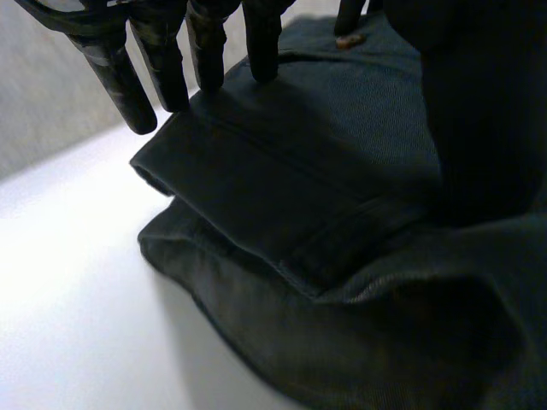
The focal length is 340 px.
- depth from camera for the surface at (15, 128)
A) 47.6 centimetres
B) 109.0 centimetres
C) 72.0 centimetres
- A
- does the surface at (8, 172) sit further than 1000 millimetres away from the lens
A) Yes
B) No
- B
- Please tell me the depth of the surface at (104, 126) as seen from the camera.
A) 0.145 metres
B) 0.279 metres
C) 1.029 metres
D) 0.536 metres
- D
